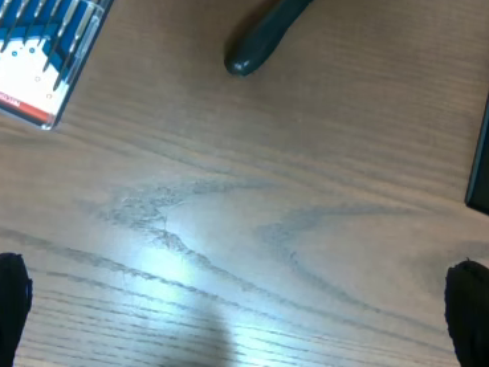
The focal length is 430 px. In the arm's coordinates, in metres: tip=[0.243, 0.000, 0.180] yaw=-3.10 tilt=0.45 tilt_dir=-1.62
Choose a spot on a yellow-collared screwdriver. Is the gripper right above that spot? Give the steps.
Yellow-collared screwdriver: at (253, 48)
Going straight down, the gripper lands at: (224, 177)
Gap right in the image ~ 0.017 m
Gap up in the image ~ 0.083 m
Image right, in the arm's axes = (cos(yaw), sin(yaw)) = (cos(-3.10), sin(-3.10)) = (-0.999, -0.042)
Image up, in the arm's axes = (-sin(yaw), cos(yaw)) = (0.042, -0.999)
Move = gap right * image right + gap up * image up = 0.017 * (-0.999, -0.042) + 0.083 * (0.042, -0.999) = (-0.013, -0.084) m
Target = tip + move = (0.243, 0.000) + (-0.013, -0.084) = (0.230, -0.084) m
Length of the move = sqrt((-0.013)**2 + (-0.084)**2) = 0.085 m
Lined up (within 0.02 m)? 0.085 >= 0.02, so no
